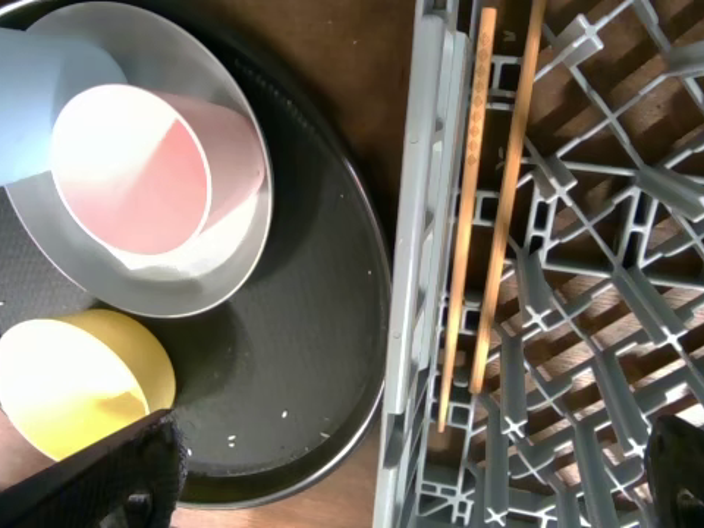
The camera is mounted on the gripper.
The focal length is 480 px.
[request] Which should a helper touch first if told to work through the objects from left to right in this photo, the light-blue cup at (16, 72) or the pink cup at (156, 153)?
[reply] the light-blue cup
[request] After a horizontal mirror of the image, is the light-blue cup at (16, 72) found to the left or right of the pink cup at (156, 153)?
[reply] right
